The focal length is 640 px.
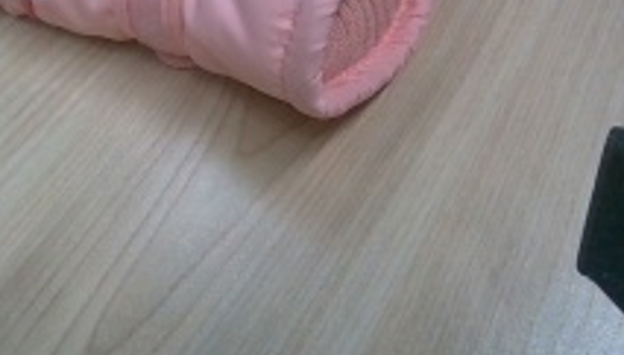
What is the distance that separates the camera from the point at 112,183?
6.08 inches

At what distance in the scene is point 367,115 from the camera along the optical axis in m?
0.17

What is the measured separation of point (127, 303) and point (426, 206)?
0.232 ft

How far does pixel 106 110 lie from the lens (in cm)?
16.9

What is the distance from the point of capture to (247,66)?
151mm

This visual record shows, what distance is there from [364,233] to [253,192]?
0.091 feet

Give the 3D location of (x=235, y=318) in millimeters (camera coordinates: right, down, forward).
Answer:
(-16, 29, 135)

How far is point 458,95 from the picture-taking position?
17.3cm

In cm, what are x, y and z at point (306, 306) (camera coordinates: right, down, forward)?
(-0.2, 2.7, 13.7)

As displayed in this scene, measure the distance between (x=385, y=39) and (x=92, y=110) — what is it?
0.08 metres

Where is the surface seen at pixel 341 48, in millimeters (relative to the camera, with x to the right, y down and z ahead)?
(7, -33, 161)

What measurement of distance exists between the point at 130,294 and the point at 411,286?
6.0 cm

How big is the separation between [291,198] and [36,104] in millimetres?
79

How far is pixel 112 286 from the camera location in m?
0.14

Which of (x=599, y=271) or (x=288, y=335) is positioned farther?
(x=288, y=335)

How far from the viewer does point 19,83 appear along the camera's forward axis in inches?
6.88

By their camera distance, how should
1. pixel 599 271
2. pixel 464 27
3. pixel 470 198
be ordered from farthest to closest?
pixel 464 27
pixel 470 198
pixel 599 271

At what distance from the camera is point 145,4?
161 millimetres

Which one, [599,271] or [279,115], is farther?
[279,115]

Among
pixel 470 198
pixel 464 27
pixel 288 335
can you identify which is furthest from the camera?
pixel 464 27

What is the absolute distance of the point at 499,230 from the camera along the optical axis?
149mm

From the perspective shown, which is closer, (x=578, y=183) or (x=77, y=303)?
(x=77, y=303)
